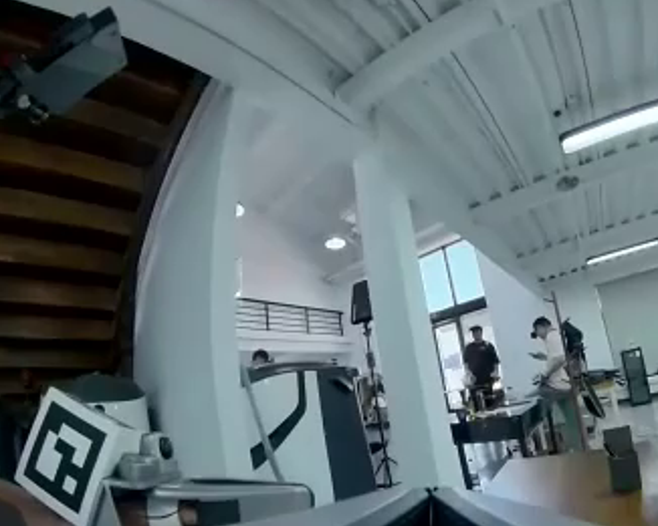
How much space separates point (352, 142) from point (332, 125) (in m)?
0.176

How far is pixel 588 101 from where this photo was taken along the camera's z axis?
5.426ft

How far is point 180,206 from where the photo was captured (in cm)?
175.2

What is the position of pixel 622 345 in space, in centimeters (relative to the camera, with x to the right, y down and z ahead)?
(450.6, 108.6, 315.9)

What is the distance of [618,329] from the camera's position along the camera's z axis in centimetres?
327.8

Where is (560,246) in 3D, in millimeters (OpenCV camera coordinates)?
(3373, -416, 3746)

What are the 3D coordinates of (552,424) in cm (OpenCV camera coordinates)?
(175.3, 127.1, 175.6)

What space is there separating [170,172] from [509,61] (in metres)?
2.316

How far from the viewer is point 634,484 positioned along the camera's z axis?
14.00 inches

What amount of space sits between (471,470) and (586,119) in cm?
279.5

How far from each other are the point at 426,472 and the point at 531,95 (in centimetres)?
250.1

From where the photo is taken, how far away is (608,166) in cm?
201.1

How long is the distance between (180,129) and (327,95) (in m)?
1.093

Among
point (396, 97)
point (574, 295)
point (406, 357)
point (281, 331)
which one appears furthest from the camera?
point (281, 331)

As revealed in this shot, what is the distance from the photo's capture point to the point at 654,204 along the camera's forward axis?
8.275 feet

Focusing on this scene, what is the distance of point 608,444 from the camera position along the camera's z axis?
1.556 ft

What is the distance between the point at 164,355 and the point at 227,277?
28.58 inches

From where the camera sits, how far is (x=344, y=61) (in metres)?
1.741

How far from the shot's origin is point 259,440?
1.264 meters

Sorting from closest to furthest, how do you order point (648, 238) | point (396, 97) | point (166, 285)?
point (166, 285) → point (396, 97) → point (648, 238)

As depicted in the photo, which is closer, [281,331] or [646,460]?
[646,460]

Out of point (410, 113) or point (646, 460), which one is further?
point (410, 113)

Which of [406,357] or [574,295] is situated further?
[574,295]
